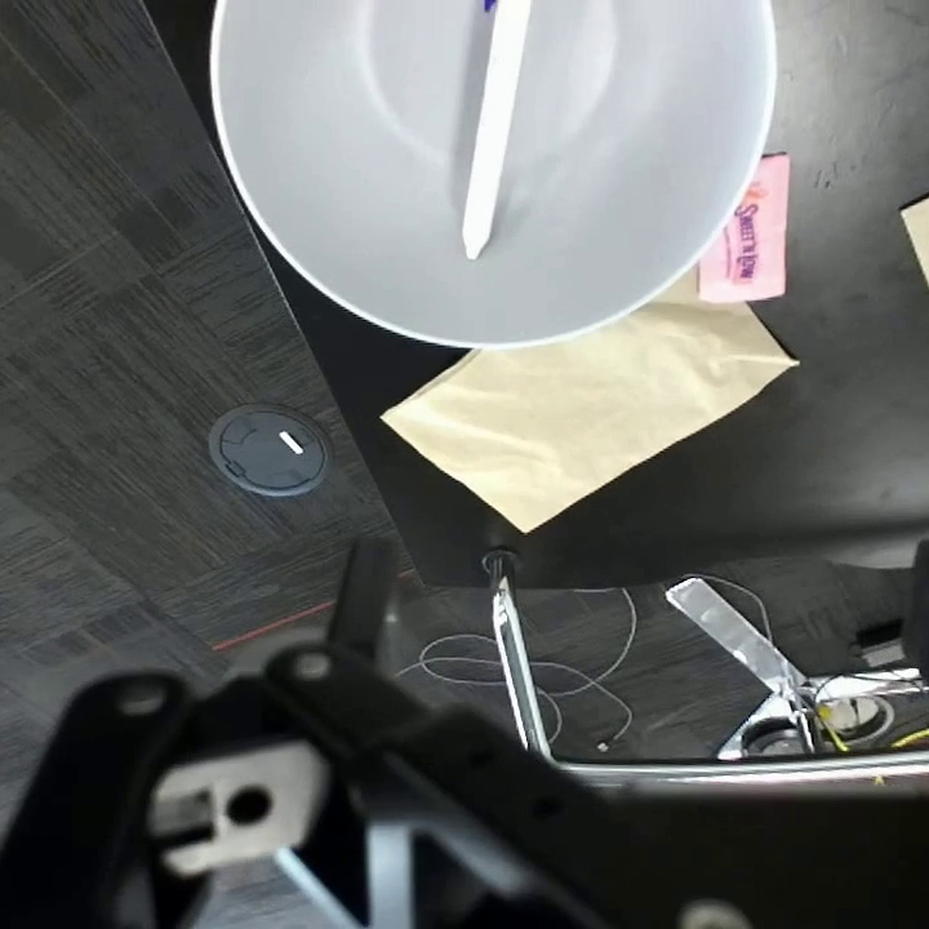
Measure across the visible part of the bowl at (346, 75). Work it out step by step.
Actual span ≈ 16.3 cm
Edges: (231, 174), (751, 174)
Apparent span = 751 − 231 = 520 px
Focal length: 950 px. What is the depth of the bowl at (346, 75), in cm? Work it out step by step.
Distance from the camera = focal length × actual span / apparent span = 950 × 16.3 / 520 = 29.8 cm
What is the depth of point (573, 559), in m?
0.520
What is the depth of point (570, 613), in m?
2.113
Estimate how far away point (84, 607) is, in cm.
210.1
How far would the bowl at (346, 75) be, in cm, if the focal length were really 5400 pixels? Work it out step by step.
Distance from the camera = focal length × actual span / apparent span = 5400 × 16.3 / 520 = 169.3 cm
